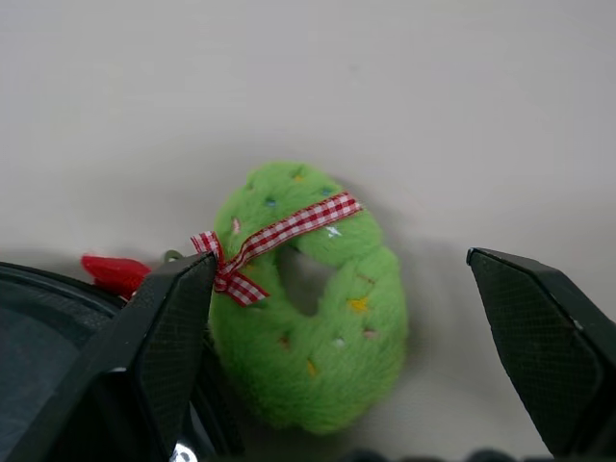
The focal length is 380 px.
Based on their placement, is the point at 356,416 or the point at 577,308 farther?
the point at 356,416

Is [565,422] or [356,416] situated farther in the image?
[356,416]

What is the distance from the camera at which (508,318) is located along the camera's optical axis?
8.5cm

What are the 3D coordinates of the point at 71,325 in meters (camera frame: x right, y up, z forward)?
(-0.064, -0.026, 0.104)

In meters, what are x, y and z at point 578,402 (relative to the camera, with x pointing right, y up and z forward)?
(0.046, -0.029, 0.063)

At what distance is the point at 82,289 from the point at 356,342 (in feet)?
0.262

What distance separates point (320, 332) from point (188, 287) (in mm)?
38

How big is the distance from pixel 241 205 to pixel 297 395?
0.179 feet

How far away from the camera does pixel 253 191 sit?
0.115 metres

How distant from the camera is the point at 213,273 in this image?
9.1 centimetres

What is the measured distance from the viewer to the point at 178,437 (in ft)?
0.232

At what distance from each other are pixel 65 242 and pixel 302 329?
3.50 inches

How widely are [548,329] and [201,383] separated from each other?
0.244ft

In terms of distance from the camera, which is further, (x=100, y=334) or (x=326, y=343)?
(x=326, y=343)

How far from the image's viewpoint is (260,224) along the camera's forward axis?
110 millimetres

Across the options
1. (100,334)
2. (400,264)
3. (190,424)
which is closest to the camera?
(100,334)

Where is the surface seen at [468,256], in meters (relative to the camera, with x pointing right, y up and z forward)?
(0.043, -0.007, 0.100)

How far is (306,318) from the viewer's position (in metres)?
0.103

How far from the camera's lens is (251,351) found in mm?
99

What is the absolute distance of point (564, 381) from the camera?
66mm

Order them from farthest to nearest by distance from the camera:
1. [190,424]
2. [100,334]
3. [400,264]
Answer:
[400,264], [190,424], [100,334]

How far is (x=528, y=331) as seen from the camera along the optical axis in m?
0.077

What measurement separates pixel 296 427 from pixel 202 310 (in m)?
0.046
